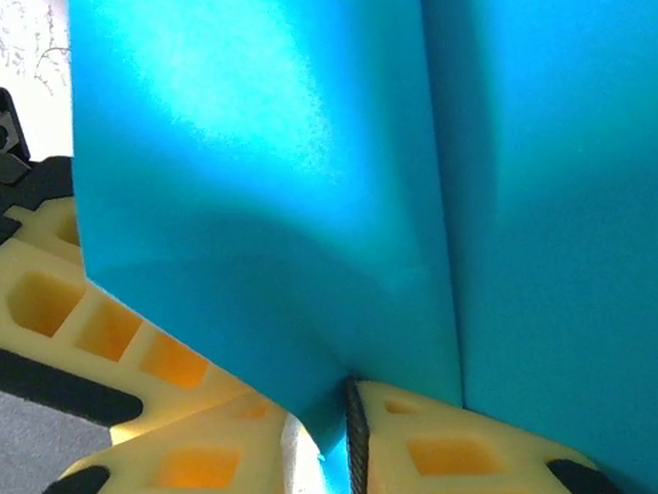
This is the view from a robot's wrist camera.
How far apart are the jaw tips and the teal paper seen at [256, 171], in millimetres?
49

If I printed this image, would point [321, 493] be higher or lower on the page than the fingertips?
lower

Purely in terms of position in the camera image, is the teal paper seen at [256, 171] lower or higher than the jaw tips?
higher

